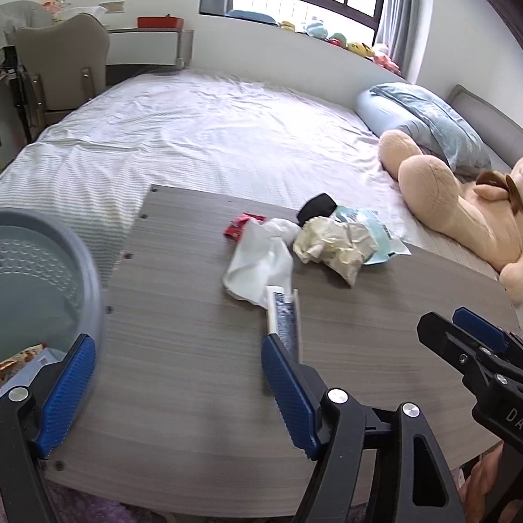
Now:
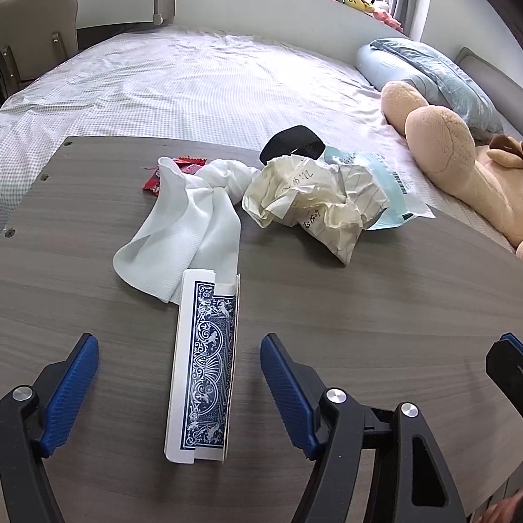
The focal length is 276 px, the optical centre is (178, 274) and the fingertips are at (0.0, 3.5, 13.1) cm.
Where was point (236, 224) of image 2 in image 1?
[289, 260]
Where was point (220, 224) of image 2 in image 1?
[280, 260]
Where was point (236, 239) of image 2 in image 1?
[289, 269]
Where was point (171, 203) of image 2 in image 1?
[255, 246]
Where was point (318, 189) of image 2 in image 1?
[336, 240]
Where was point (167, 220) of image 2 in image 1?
[253, 256]
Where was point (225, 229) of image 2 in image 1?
[284, 263]
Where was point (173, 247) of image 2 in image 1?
[259, 273]
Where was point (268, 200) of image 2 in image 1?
[307, 246]
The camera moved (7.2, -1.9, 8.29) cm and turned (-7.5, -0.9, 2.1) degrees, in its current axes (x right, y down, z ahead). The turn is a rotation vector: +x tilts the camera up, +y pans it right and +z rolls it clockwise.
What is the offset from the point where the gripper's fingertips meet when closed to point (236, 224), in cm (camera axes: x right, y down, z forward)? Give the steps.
Same point in image 1: (289, 260)
Lens distortion: too large to triangulate
Depth by eye ~ 14.7 cm
Right of the camera = (x - centre x) * depth / focal length = (236 - 178) * 14.7 / 276 = 3.1 cm
Down from the camera = (y - centre y) * depth / focal length = (224 - 274) * 14.7 / 276 = -2.7 cm
Offset = (right, down, depth) - fingertips = (3.1, -2.7, 14.7) - (0.0, 3.5, 13.1) = (3.1, -6.2, 1.6) cm
Between the fingers? no
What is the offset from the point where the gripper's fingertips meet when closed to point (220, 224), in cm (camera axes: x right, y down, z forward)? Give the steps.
Same point in image 1: (280, 260)
Lens distortion: too large to triangulate
Depth by eye ~ 14.7 cm
Right of the camera = (x - centre x) * depth / focal length = (220 - 178) * 14.7 / 276 = 2.2 cm
Down from the camera = (y - centre y) * depth / focal length = (224 - 274) * 14.7 / 276 = -2.7 cm
Offset = (right, down, depth) - fingertips = (2.2, -2.7, 14.7) - (0.0, 3.5, 13.1) = (2.2, -6.2, 1.6) cm
Between the fingers? no
